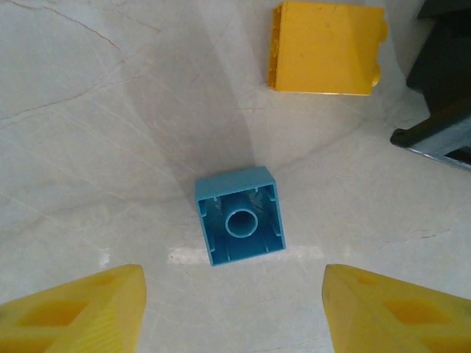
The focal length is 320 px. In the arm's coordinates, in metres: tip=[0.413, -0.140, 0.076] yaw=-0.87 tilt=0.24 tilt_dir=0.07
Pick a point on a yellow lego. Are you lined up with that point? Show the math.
Yellow lego: at (324, 47)
Where the gripper would land: (220, 223)
Error right in the image ≈ 0.040 m
Error up in the image ≈ 0.068 m
Image right, in the arm's axes = (cos(yaw), sin(yaw)) = (cos(-0.87), sin(-0.87)) = (0.645, -0.764)
Image up, in the arm's axes = (-sin(yaw), cos(yaw)) = (0.764, 0.645)
Move = error right × image right + error up × image up = 0.040 × (0.645, -0.764) + 0.068 × (0.764, 0.645) = (0.078, 0.013) m
Target = tip + move = (0.413, -0.140) + (0.078, 0.013) = (0.491, -0.127) m
Distance to move = √(0.078² + 0.013²) = 0.079 m
Lined up (within 0.02 m)? 0.079 ≥ 0.02, so no
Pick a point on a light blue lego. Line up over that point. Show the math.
Light blue lego: at (240, 226)
Where the gripper would land: (220, 223)
Error right in the image ≈ 0.008 m
Error up in the image ≈ -0.001 m
Image right, in the arm's axes = (cos(yaw), sin(yaw)) = (cos(-0.87), sin(-0.87)) = (0.645, -0.764)
Image up, in the arm's axes = (-sin(yaw), cos(yaw)) = (0.764, 0.645)
Move = error right × image right + error up × image up = 0.008 × (0.645, -0.764) + (-0.001) × (0.764, 0.645) = (0.004, -0.007) m
Target = tip + move = (0.413, -0.140) + (0.004, -0.007) = (0.417, -0.147) m
Distance to move = √(0.004² + (-0.007)²) = 0.008 m
Lined up before moving (within 0.02 m)? 0.008 < 0.02, so yes
